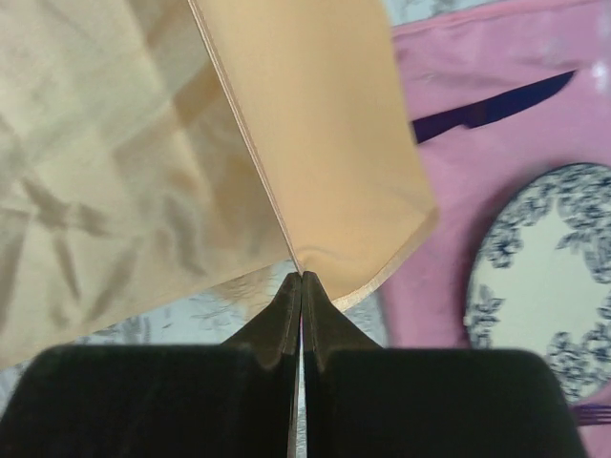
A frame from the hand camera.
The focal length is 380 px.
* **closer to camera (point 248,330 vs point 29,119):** point 248,330
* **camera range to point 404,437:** 3 cm
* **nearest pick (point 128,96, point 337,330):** point 337,330
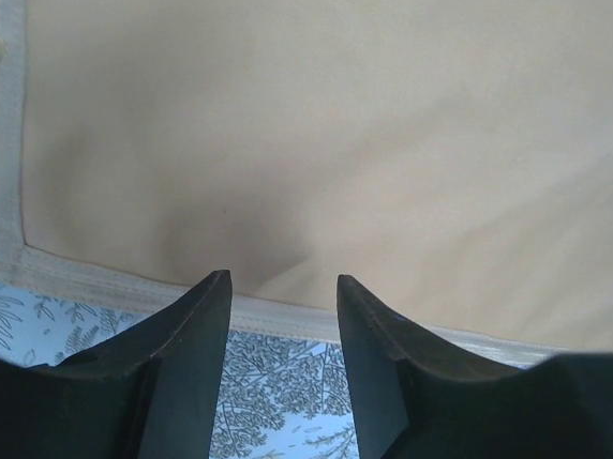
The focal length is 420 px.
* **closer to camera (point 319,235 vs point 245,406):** point 319,235
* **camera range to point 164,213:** 15 cm
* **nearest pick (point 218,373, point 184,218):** point 218,373
